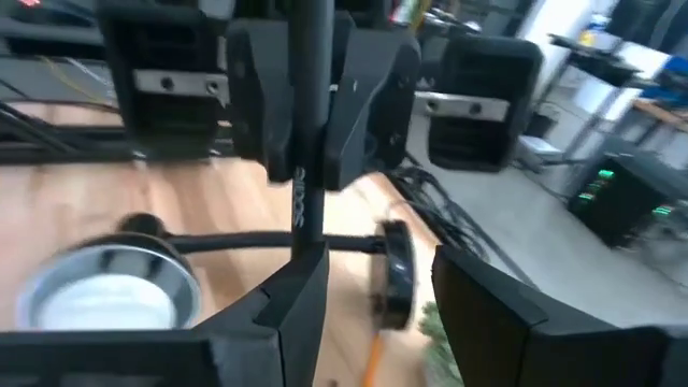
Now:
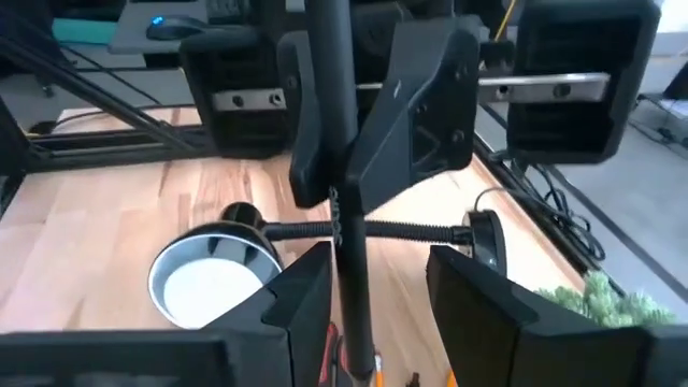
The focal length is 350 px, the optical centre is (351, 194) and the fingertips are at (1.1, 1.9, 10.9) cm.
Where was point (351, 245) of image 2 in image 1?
[310, 229]
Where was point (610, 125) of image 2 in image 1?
[507, 142]
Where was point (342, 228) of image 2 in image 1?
[304, 208]
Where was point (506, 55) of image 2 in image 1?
[428, 74]
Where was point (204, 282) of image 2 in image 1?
[96, 302]
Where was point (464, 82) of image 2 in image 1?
[405, 90]
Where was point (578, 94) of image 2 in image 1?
[487, 114]
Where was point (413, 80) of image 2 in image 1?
[368, 80]
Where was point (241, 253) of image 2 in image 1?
[143, 267]
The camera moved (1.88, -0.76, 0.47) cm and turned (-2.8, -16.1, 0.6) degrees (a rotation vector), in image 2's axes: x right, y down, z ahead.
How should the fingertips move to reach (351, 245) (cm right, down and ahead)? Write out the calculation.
In image 1: (310, 229)
Lens distortion: small
Without the rotation = (310, 229) rotated by (2.8, 16.1, -0.6) degrees = (409, 212)
Parallax in x = 409 - 351 = 58 px
Pixels from centre = 409 - 351 = 58 px
Depth = (focal length * move right - pixels from centre * move ahead) / parallax = (350 * 1.88 - 58 * 0.47) / 58 = (658 - 27.26) / 58 = 630.74 / 58 = 10.9 cm
Right of the camera = (x - centre x) * depth / focal length = (351 - 351) * 10.9 / 350 = 0.0 cm
Down from the camera = (y - centre y) * depth / focal length = (245 - 194) * 10.9 / 350 = 1.6 cm
Offset = (right, down, depth) - fingertips = (0.0, 1.6, 10.9) - (1.1, 1.9, 10.9) = (-1.1, -0.3, 0.0) cm
Between the fingers? yes
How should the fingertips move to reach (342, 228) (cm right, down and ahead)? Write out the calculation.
In image 1: (304, 208)
Lens distortion: small
Without the rotation = (304, 208) rotated by (2.8, 16.1, -0.6) degrees = (403, 191)
Parallax in x = 403 - 342 = 61 px
Pixels from centre = 403 - 351 = 52 px
Depth = (focal length * move right - pixels from centre * move ahead) / parallax = (350 * 1.88 - 52 * 0.47) / 61 = (658 - 24.44) / 61 = 633.56 / 61 = 10.4 cm
Right of the camera = (x - centre x) * depth / focal length = (342 - 351) * 10.4 / 350 = -0.3 cm
Down from the camera = (y - centre y) * depth / focal length = (228 - 194) * 10.4 / 350 = 1.0 cm
Offset = (right, down, depth) - fingertips = (-0.3, 1.0, 10.4) - (1.1, 1.9, 10.9) = (-1.4, -0.9, -0.5) cm
Between the fingers? yes
